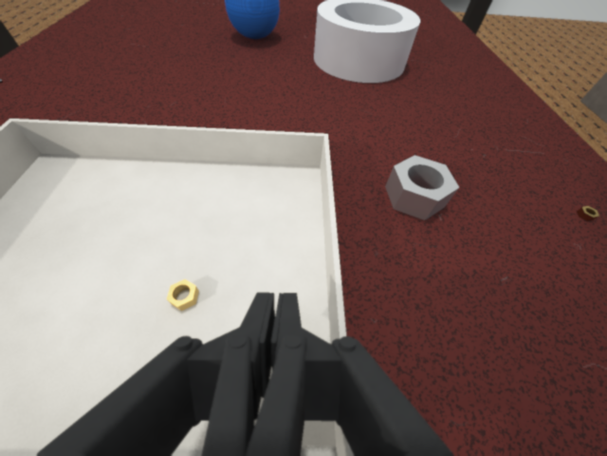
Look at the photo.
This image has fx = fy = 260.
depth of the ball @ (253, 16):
311 mm
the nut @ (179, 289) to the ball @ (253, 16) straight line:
329 mm
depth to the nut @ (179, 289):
139 mm
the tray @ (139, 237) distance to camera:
159 mm
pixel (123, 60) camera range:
298 mm
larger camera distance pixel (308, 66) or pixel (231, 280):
Pixel (308, 66)
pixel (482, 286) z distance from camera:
156 mm
